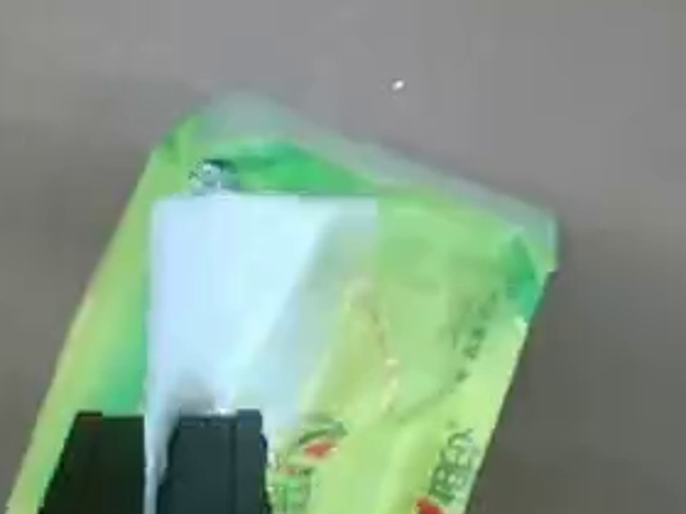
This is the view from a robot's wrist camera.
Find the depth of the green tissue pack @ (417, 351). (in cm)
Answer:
21.4
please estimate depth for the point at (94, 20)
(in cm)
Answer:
26.6
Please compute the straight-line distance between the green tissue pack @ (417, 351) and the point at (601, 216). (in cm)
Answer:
8.5
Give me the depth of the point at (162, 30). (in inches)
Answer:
10.5
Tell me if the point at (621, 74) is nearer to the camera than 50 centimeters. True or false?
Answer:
True
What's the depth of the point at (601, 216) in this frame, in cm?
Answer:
27.1
